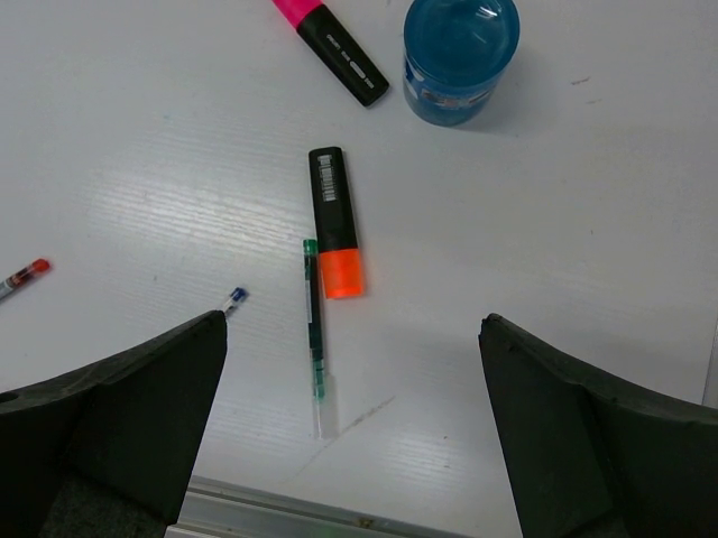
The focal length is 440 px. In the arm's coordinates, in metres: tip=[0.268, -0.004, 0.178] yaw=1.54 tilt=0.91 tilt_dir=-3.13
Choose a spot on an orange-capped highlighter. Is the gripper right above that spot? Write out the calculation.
Orange-capped highlighter: at (340, 260)
Spot straight below the gripper: (375, 302)
Offset right in the picture ≈ -0.023 m
Offset up in the picture ≈ 0.028 m
Picture right, in the arm's axes = (cos(yaw), sin(yaw)) = (cos(1.54), sin(1.54)) = (0.031, 1.000)
Picture up, in the arm's axes = (-sin(yaw), cos(yaw)) = (-1.000, 0.031)
Move = offset right * picture right + offset up * picture up = -0.023 * (0.031, 1.000) + 0.028 * (-1.000, 0.031) = (-0.029, -0.022) m
Goal = tip + move = (0.268, -0.004) + (-0.029, -0.022) = (0.239, -0.026) m
Distance to move = sqrt((-0.029)^2 + (-0.022)^2) = 0.036 m
Lined up (within 0.02 m)? 0.036 >= 0.02, so no
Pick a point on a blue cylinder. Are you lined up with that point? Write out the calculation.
Blue cylinder: at (460, 42)
Spot straight below the gripper: (375, 302)
Offset right in the picture ≈ 0.050 m
Offset up in the picture ≈ 0.148 m
Picture right, in the arm's axes = (cos(yaw), sin(yaw)) = (cos(1.54), sin(1.54)) = (0.031, 1.000)
Picture up, in the arm's axes = (-sin(yaw), cos(yaw)) = (-1.000, 0.031)
Move = offset right * picture right + offset up * picture up = 0.050 * (0.031, 1.000) + 0.148 * (-1.000, 0.031) = (-0.146, 0.055) m
Goal = tip + move = (0.268, -0.004) + (-0.146, 0.055) = (0.122, 0.051) m
Distance to move = sqrt((-0.146)^2 + 0.055^2) = 0.156 m
Lined up (within 0.02 m)? 0.156 >= 0.02, so no
